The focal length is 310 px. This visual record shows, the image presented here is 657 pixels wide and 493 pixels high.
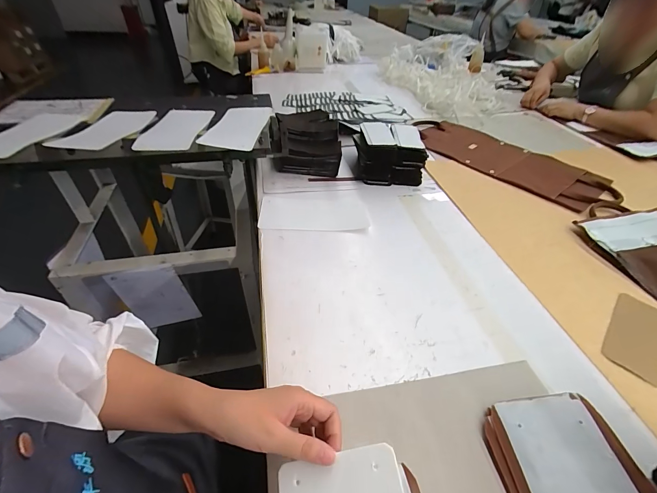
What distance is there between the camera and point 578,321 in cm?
49.8

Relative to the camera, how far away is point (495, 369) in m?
0.43

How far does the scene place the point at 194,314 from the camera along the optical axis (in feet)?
2.69

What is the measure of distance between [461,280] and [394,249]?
13.1 cm

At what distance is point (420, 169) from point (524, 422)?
565mm

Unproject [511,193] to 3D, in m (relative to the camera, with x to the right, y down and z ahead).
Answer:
(0.451, -0.129, 0.761)

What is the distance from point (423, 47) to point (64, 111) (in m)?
1.55

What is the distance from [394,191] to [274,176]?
0.988ft

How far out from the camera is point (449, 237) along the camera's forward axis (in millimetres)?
619

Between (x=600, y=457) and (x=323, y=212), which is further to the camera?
(x=323, y=212)

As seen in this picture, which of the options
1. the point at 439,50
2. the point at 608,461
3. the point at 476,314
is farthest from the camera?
the point at 439,50

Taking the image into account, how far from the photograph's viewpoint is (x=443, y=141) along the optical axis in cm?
98.8

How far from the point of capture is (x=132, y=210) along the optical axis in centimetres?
101.2

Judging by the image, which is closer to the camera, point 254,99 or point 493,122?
point 254,99

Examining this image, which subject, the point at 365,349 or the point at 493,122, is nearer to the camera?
the point at 365,349

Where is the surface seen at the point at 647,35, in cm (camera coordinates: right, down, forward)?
(105.8, -70.0, 102.7)

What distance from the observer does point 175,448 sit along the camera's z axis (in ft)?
1.51

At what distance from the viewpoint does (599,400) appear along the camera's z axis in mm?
394

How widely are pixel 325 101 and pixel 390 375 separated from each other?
1.07m

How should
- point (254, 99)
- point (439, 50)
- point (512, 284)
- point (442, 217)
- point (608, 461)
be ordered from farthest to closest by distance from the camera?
1. point (439, 50)
2. point (254, 99)
3. point (442, 217)
4. point (512, 284)
5. point (608, 461)

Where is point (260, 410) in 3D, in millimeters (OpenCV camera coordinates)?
(-64, 154, 289)

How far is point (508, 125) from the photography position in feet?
3.75

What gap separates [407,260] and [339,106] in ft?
2.74
